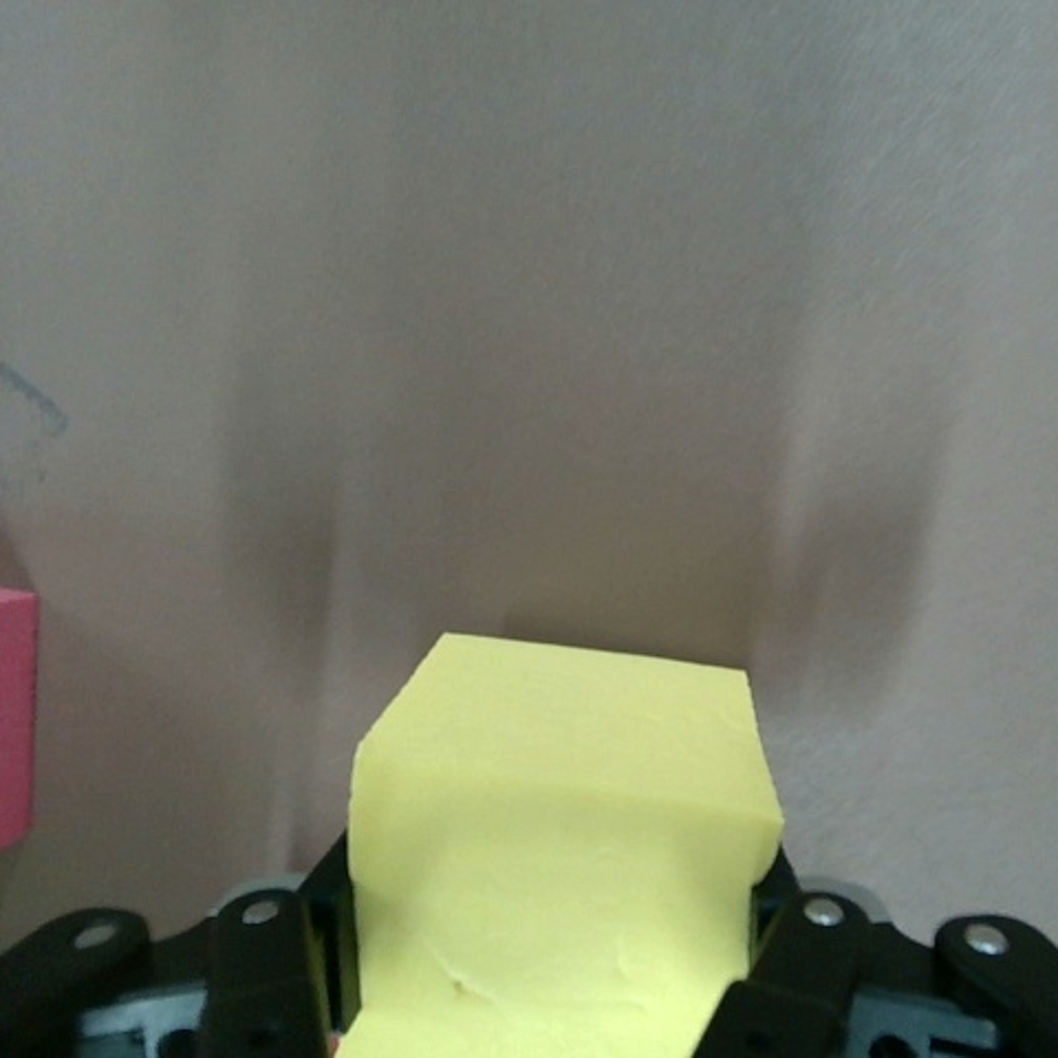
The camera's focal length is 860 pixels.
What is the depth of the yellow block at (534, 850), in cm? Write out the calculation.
True span ≈ 5.9 cm
Edge pixels: (352, 844), (772, 859)
Span in the image = √((772 − 352)² + (859 − 844)²) = 420 px
Distance = focal length × true span ÷ span in the image = 860 × 5.9 ÷ 420 = 12.1 cm
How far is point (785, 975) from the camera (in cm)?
9.6
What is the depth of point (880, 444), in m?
0.168
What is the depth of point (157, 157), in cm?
17.8
